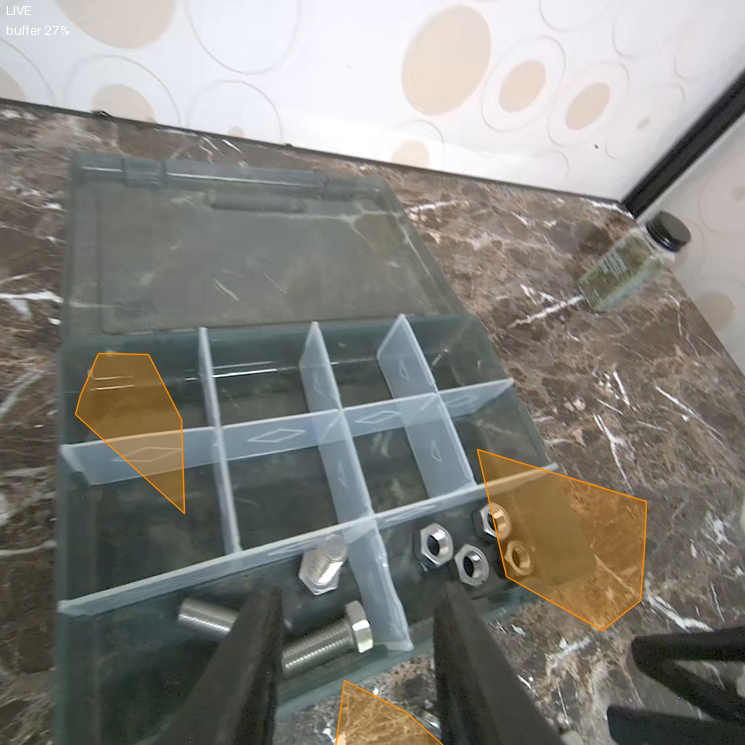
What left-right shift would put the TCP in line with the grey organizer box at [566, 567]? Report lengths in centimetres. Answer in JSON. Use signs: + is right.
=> {"right_cm": 14.6}
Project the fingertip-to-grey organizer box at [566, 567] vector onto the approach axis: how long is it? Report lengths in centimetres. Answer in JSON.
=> {"value_cm": 13.6}
